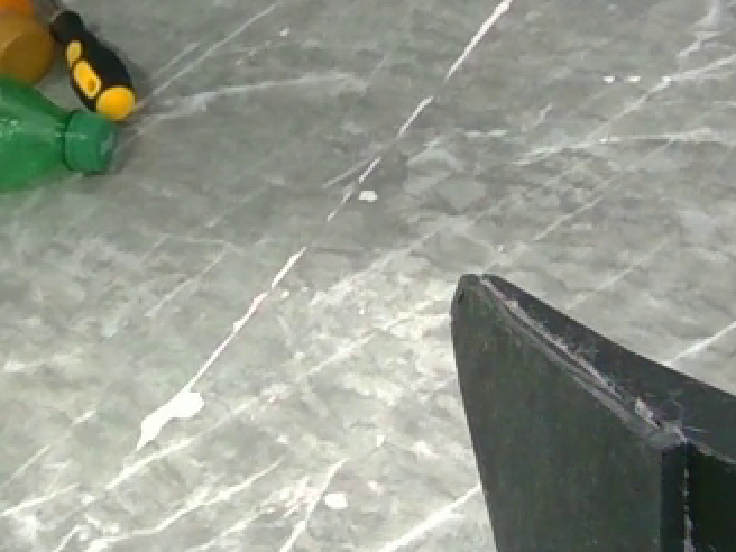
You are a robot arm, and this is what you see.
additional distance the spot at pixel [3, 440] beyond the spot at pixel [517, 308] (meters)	0.299
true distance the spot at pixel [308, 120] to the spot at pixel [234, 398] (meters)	0.152
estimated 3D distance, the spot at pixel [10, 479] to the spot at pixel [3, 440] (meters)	0.020
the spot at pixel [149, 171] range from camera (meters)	0.495
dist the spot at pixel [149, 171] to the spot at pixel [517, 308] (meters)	0.393
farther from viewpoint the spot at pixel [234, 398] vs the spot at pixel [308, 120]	spot at pixel [308, 120]
